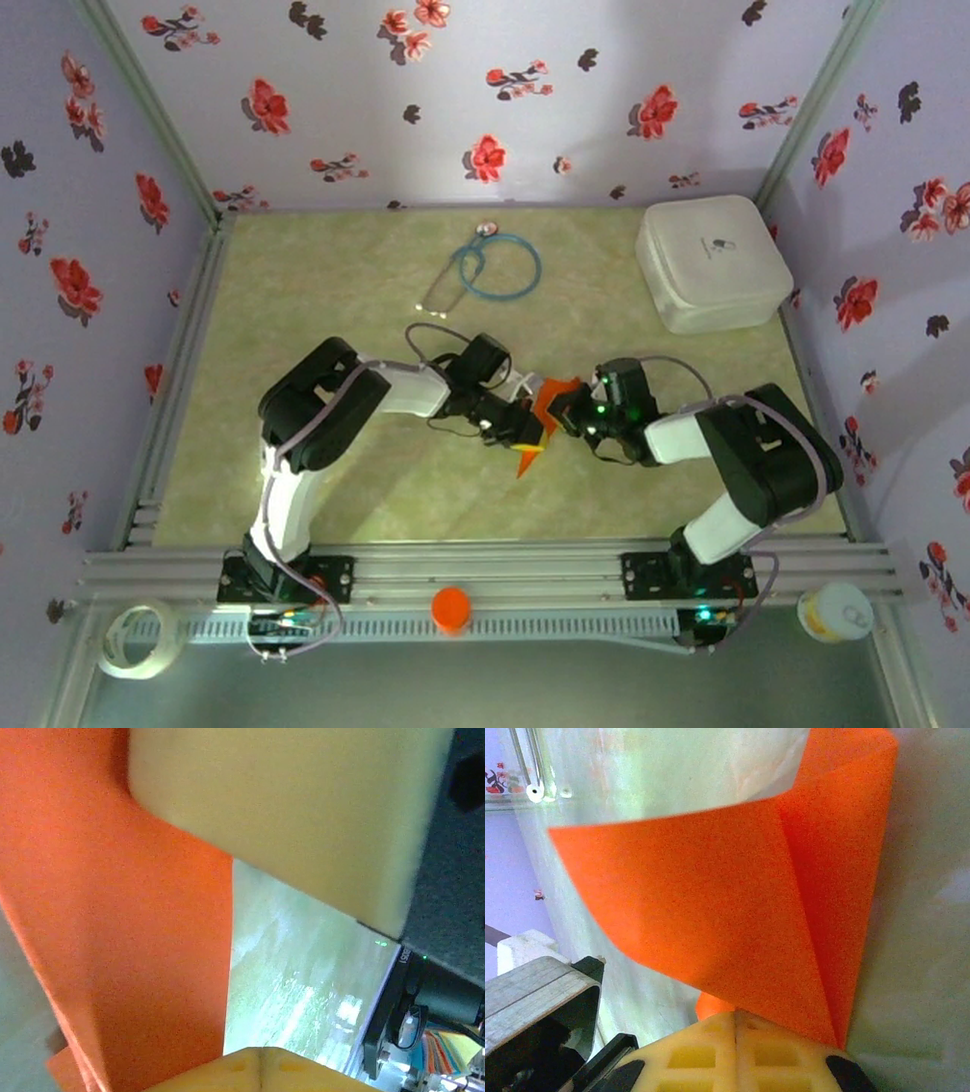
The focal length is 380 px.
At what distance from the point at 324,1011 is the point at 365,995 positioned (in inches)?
3.11

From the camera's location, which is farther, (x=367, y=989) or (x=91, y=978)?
(x=367, y=989)

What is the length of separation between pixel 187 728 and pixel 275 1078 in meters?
0.062

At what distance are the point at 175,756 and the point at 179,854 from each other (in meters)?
0.023

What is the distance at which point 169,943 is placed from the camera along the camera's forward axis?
0.072m

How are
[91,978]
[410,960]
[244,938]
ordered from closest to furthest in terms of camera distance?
[91,978]
[244,938]
[410,960]

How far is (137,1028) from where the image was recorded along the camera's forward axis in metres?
0.069

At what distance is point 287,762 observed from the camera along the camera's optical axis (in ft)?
0.135

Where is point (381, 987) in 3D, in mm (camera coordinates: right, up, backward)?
(106, -59, -282)

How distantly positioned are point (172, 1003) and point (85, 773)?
0.045m

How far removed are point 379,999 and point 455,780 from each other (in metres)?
0.274

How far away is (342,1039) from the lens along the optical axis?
0.212 metres

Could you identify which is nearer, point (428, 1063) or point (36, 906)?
point (36, 906)

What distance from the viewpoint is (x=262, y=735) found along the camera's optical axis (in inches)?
1.65

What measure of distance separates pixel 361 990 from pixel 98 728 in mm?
210

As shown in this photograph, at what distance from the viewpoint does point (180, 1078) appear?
0.073 m

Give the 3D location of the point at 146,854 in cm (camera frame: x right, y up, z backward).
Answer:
(-1.6, 0.9, -6.3)

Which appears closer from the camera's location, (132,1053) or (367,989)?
(132,1053)

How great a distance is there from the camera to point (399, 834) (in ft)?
0.126

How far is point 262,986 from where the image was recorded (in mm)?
111

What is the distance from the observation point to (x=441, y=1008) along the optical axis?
11.74 inches

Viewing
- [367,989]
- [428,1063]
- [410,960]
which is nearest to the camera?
[367,989]

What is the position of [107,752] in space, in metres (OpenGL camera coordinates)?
(-0.019, 0.022, -0.054)
